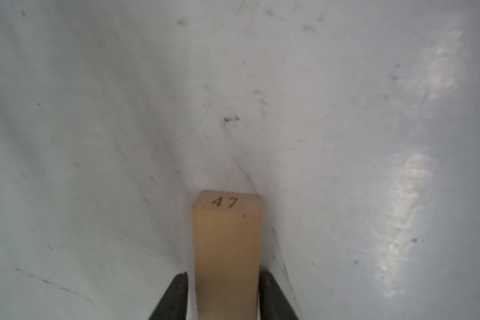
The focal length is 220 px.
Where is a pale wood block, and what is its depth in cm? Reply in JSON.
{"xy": [226, 214], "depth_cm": 7.3}
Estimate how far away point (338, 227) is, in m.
0.078
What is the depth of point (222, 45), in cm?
6.8
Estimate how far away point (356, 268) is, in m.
0.081
